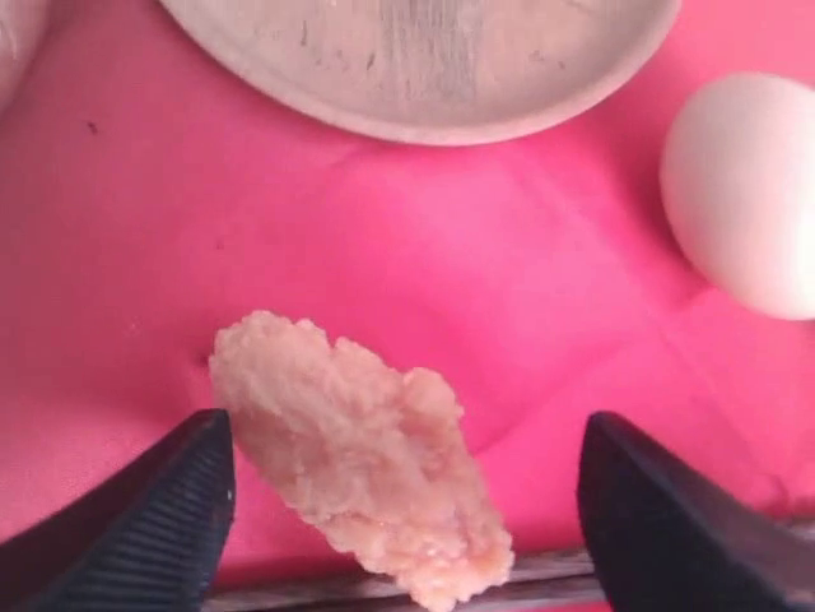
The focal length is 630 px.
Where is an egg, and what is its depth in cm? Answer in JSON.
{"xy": [745, 191], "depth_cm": 13.4}
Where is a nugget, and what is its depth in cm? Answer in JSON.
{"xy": [358, 460], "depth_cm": 10.9}
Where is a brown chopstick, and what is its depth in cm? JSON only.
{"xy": [290, 590], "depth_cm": 12.9}
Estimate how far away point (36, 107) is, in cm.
14.6
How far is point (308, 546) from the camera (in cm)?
13.4
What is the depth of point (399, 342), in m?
0.146
